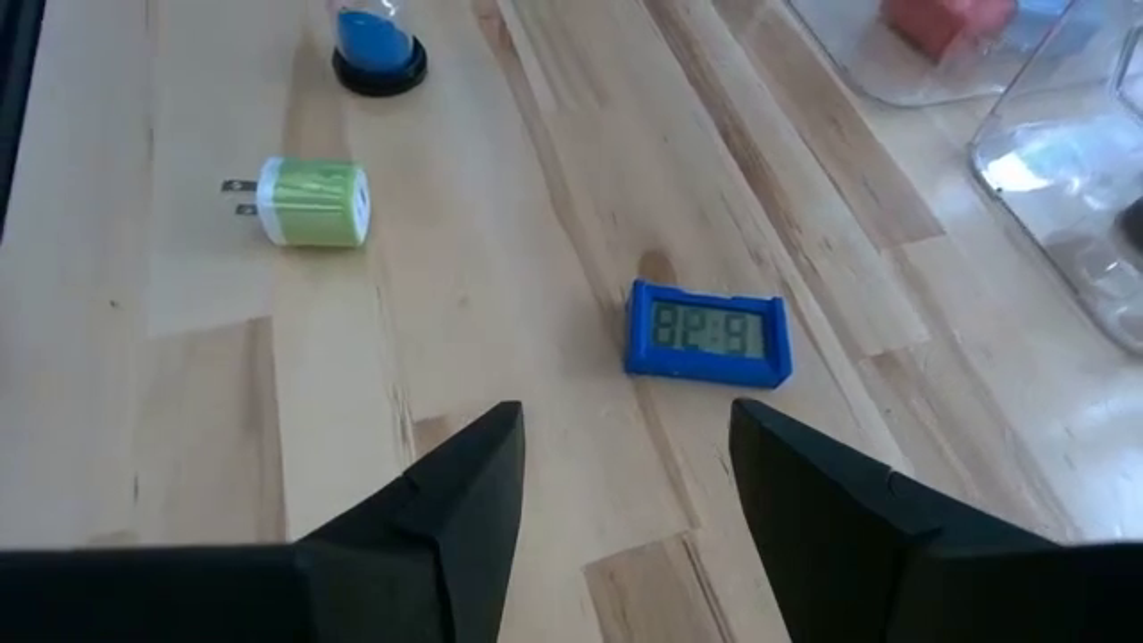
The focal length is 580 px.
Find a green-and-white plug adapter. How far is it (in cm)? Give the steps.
Location: (308, 202)
Endpoints: (296, 246), (299, 160)
Size in the image = √((299 − 296)² + (246 − 160)²) = 86 px
Real size ≈ 3.3 cm
Distance from the camera = focal length × real size ÷ size in the image = 580 × 3.3 ÷ 86 = 22.3 cm
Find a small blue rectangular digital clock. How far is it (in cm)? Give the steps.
Location: (708, 334)
Endpoints: (627, 325), (790, 344)
Size in the image = √((790 − 627)² + (344 − 325)²) = 164 px
Real size ≈ 6.3 cm
Distance from the camera = focal length × real size ÷ size in the image = 580 × 6.3 ÷ 164 = 22.3 cm
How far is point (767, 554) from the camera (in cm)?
9.0
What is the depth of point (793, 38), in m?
0.350
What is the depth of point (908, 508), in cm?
6.5
